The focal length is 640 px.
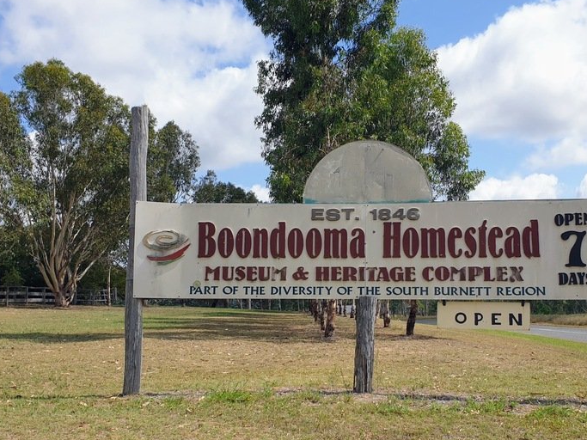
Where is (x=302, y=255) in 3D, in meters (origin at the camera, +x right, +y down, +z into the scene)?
(0.11, 0.46, 8.20)

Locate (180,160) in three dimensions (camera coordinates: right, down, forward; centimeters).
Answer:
(-911, -481, 5202)

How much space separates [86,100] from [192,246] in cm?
3360

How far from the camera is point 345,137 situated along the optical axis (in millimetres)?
19418

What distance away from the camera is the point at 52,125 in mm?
38752

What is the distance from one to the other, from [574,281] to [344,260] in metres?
2.84

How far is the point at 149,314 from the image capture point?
37.0m

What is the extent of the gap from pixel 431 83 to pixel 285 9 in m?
5.56

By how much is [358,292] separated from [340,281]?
0.88 ft

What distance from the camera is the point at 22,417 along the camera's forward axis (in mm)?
6871

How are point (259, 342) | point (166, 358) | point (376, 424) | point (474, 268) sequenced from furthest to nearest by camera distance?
1. point (259, 342)
2. point (166, 358)
3. point (474, 268)
4. point (376, 424)

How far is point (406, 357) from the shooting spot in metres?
14.1

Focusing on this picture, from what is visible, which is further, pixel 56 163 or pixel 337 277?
pixel 56 163

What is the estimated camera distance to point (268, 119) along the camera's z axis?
80.6 ft

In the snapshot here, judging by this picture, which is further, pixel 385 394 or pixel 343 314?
pixel 343 314

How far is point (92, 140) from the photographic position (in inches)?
1556

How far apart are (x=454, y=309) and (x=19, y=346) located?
11.0 metres

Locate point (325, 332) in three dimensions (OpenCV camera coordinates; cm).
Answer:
(103, 363, 2068)

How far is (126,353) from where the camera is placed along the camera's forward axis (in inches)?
326

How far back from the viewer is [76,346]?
51.0 ft

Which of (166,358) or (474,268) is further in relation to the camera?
(166,358)

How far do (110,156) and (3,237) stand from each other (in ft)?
26.4

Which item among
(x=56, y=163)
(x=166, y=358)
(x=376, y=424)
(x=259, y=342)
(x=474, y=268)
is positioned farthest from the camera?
(x=56, y=163)
